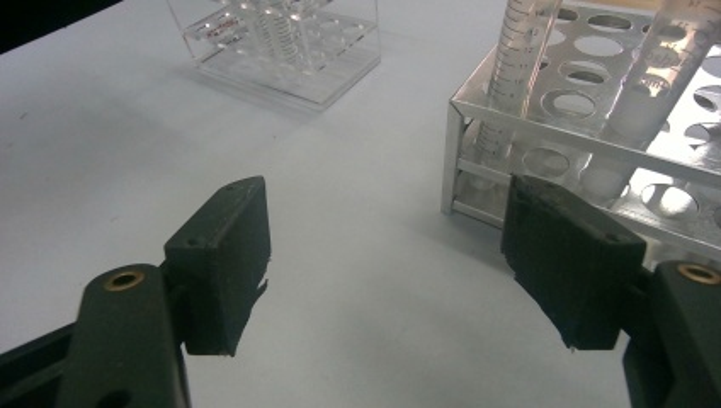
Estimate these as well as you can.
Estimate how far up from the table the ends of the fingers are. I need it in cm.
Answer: ~7.0 cm
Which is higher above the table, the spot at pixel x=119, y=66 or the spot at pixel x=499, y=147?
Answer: the spot at pixel x=499, y=147
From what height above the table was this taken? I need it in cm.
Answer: ~16.2 cm
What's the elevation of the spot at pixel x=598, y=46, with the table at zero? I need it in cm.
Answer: ~7.4 cm
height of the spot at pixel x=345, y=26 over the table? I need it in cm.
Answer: ~3.1 cm
